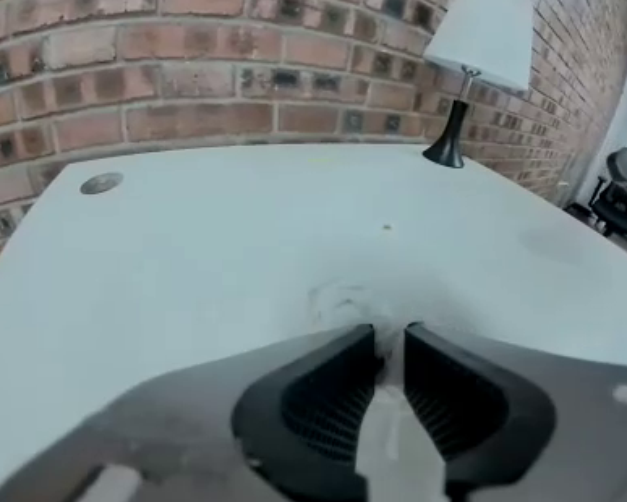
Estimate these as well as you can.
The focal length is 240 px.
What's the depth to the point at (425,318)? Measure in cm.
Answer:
It's 17.1 cm away.
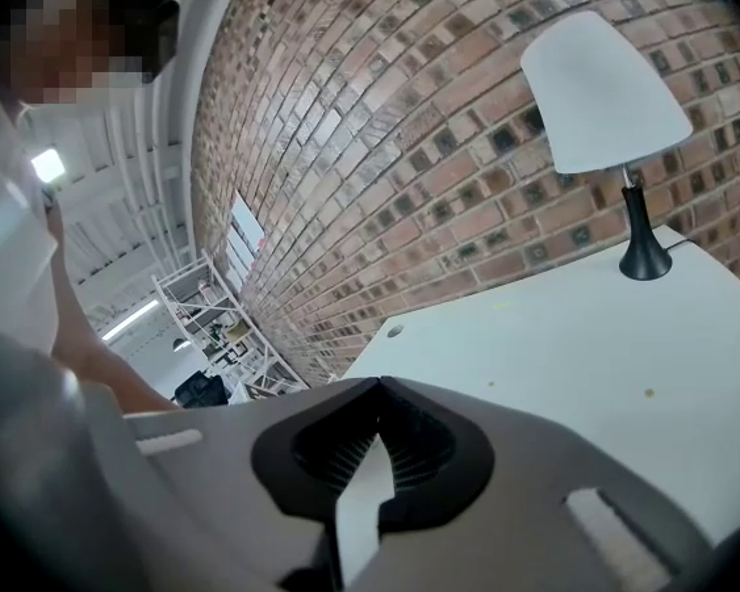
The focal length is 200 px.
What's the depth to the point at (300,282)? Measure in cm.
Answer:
It's 94.9 cm away.
